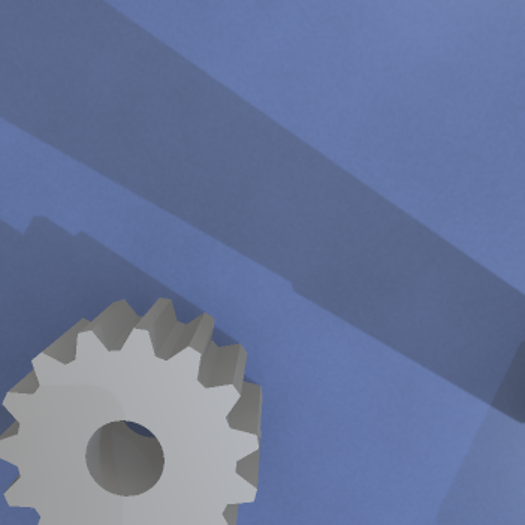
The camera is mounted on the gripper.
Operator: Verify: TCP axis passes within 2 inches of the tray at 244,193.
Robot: Yes
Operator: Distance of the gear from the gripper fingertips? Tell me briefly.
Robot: 0.7 inches, roughly.
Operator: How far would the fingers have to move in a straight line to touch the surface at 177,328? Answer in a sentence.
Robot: The gap is 0.5 inches.
